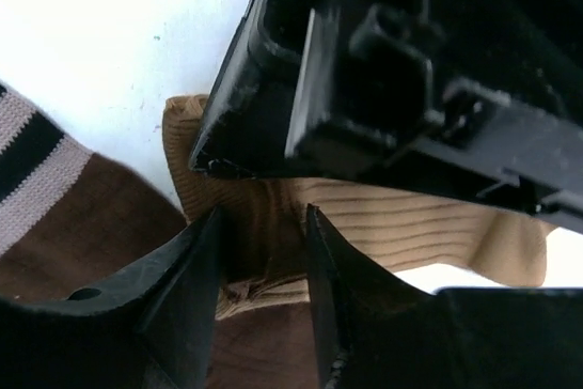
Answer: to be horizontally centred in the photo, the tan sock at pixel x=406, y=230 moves left.
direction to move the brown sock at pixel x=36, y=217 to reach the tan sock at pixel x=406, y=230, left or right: right
